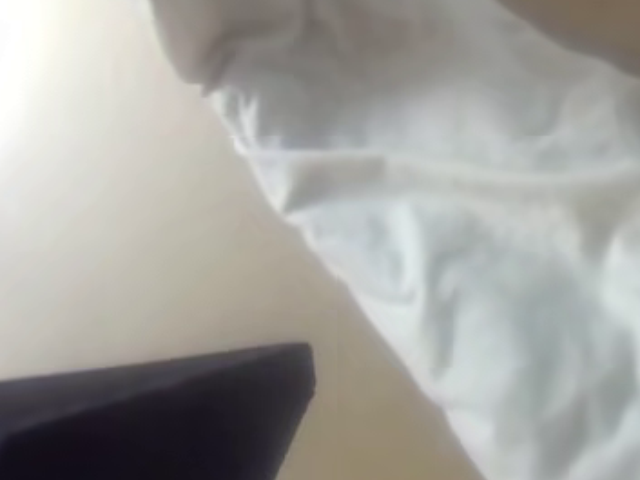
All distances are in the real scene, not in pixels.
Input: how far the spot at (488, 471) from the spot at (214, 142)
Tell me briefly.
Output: roughly 20.9 cm
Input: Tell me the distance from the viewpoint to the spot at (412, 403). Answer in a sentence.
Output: The spot at (412, 403) sits about 26.4 cm away.
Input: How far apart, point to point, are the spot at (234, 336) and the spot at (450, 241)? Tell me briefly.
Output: Approximately 11.6 cm.
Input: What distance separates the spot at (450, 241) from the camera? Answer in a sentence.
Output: That's 25.1 cm.
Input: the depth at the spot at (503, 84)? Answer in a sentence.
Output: Its depth is about 26.4 cm.
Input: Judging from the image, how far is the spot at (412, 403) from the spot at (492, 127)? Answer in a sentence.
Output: That's roughly 12.5 cm.
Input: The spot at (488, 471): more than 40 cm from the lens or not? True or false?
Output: False
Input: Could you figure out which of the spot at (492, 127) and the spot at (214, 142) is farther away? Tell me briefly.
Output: Farther: the spot at (214, 142)
